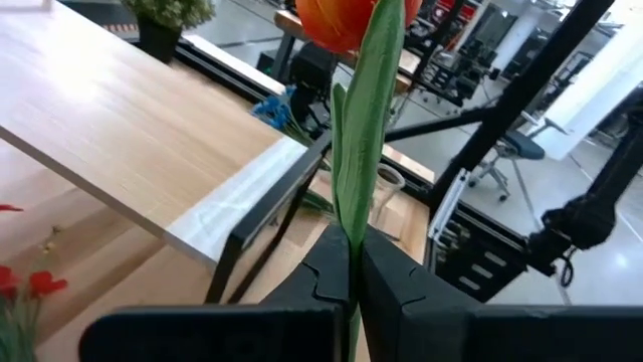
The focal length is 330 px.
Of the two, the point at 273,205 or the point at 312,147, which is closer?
the point at 273,205

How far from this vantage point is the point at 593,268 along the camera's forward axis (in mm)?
2692

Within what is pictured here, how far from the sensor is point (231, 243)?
0.633 feet

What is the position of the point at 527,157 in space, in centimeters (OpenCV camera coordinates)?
(181.8, -23.1, 287.4)

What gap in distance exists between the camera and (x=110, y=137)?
0.260 m

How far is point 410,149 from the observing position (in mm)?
3038

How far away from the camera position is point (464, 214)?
2.280 feet

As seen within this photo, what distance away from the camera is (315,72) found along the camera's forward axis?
0.652 meters

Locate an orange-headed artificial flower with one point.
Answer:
[354,21]

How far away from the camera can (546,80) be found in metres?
0.516

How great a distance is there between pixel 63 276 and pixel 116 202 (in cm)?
15.1

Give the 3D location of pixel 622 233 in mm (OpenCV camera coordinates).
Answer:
(3378, 571, 3641)

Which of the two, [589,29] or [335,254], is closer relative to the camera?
[335,254]

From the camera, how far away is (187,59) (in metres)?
0.748

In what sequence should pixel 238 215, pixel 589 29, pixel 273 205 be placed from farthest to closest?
pixel 589 29, pixel 238 215, pixel 273 205

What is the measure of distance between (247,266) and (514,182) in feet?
12.248

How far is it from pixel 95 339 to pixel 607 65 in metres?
4.852

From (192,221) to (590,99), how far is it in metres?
4.772
